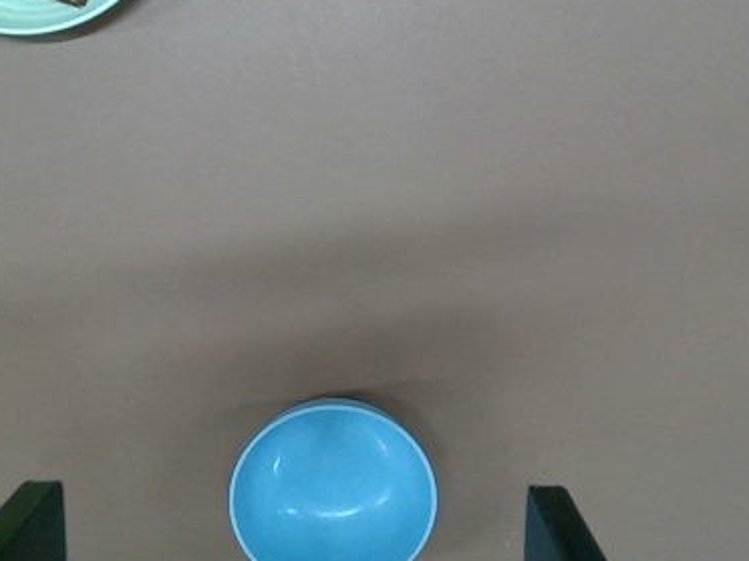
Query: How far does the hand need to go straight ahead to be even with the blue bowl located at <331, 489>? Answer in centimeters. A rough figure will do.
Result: 37 centimeters
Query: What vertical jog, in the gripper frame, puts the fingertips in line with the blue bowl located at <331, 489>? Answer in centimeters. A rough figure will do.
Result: 17 centimeters down
